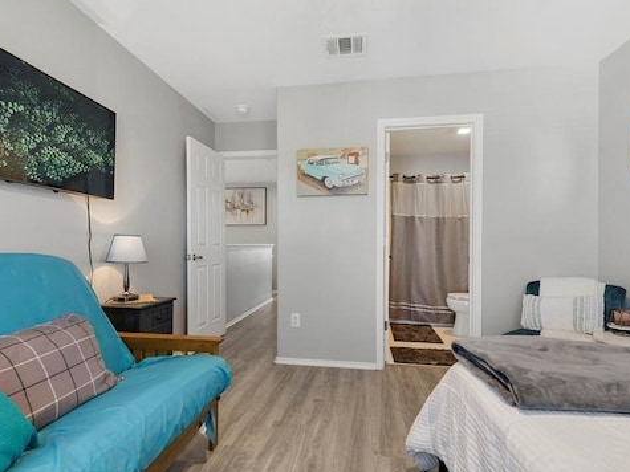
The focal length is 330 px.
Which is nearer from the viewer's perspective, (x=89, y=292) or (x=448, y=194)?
(x=89, y=292)

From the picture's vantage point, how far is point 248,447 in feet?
5.48

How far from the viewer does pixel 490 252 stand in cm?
272

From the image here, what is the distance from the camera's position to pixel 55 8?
1.86 m

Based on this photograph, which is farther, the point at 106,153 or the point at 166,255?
the point at 166,255

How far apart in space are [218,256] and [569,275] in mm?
3243

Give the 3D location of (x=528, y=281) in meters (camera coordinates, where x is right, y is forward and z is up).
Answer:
(1.71, 2.67, -0.37)

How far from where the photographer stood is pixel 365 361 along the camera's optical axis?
282 centimetres

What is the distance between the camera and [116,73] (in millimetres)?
2333

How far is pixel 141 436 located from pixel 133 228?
1837 millimetres

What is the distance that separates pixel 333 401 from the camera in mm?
2210

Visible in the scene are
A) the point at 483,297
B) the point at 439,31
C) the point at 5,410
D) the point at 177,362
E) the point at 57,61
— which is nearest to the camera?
the point at 5,410

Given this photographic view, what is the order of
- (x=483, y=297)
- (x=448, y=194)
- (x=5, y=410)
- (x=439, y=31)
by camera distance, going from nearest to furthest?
(x=5, y=410) → (x=439, y=31) → (x=483, y=297) → (x=448, y=194)

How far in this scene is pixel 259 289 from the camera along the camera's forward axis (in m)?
5.60

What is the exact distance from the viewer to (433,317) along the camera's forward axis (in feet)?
14.5

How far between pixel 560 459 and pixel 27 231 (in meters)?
2.27

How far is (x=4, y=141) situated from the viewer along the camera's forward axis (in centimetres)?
149

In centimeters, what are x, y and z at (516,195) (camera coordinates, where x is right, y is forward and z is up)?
(162, 271, 32)

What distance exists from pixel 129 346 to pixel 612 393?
200cm

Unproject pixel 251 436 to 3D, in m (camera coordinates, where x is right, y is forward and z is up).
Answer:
(-0.35, 1.77, -1.12)

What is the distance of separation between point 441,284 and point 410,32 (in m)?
3.18

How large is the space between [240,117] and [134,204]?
177cm

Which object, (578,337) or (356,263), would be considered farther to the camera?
(356,263)
